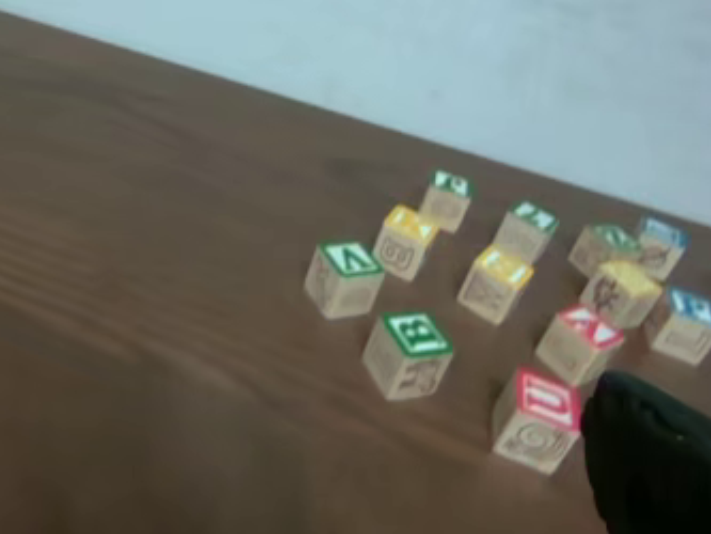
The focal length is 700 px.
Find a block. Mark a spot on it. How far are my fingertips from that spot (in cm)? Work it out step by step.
Where the fingertips would meet: pixel (245, 413), depth ≈ 9.5 cm
Block: pixel (406, 357), depth ≈ 32.8 cm
Ahead = object depth − fingertip depth = 32.8 − 9.5 = 23.3 cm
Right of the fingertips ≈ 7.4 cm
Down from the fingertips ≈ 5.6 cm
Distance = √(ahead² + right² + down²) = √(23.3² + 7.4² + 5.6²) = 25.1 cm
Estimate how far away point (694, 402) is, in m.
0.39
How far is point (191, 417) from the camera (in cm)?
30.8
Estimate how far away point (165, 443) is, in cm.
29.4
